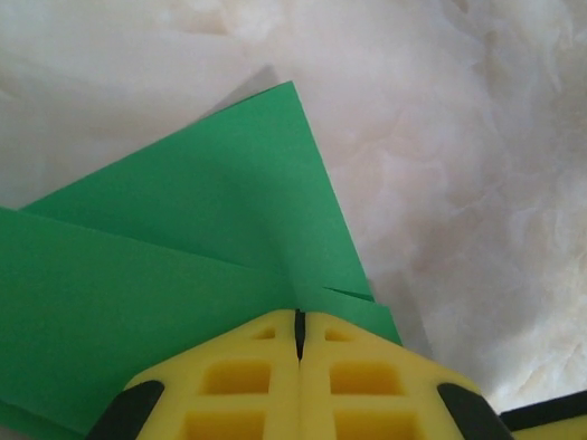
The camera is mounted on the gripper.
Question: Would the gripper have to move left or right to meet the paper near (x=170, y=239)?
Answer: left

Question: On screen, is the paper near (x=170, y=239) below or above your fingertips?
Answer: above

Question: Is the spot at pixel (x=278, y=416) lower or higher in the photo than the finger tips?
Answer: lower

